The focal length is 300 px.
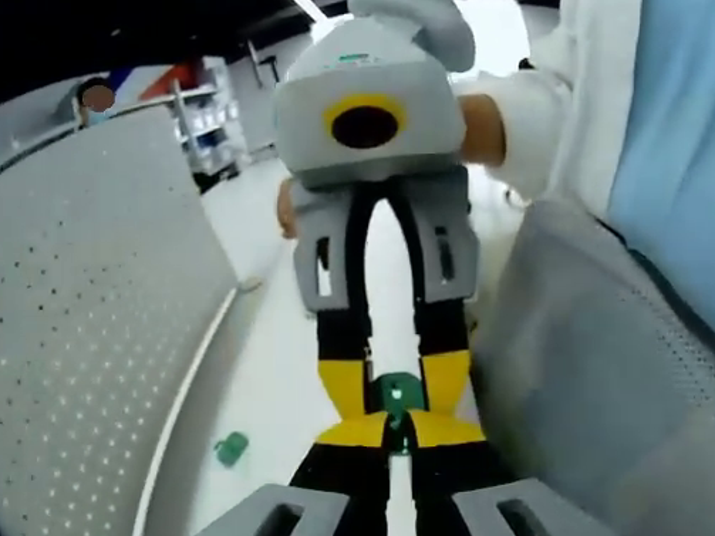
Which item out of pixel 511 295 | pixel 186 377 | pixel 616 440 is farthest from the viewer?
pixel 186 377

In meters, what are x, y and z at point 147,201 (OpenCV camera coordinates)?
(-0.304, -0.094, 0.348)

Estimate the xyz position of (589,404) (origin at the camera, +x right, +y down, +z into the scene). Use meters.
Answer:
(0.149, 0.091, 0.140)

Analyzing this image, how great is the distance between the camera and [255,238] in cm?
73.6

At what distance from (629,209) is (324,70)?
17.0cm

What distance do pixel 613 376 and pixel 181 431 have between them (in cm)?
44.7

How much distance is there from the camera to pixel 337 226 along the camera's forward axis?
136mm

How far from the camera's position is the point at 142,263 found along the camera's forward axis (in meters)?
0.332

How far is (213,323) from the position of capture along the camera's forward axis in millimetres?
464

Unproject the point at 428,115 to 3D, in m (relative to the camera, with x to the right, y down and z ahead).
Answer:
(0.024, -0.054, 0.095)

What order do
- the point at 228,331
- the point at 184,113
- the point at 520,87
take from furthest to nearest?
the point at 184,113, the point at 228,331, the point at 520,87

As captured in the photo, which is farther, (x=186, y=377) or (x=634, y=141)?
(x=186, y=377)

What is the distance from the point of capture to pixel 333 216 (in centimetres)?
13.7

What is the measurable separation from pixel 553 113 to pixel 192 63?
16.955 ft

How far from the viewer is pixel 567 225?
176 mm

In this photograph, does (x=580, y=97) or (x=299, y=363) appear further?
(x=299, y=363)

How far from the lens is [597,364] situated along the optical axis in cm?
14.0

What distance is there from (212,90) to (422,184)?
476.2 cm

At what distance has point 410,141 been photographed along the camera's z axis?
105 mm

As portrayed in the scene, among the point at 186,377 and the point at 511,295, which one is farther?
the point at 186,377

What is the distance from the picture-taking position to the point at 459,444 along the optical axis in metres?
0.073

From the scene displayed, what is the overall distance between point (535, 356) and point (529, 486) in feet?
0.630

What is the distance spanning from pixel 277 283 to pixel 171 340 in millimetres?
217
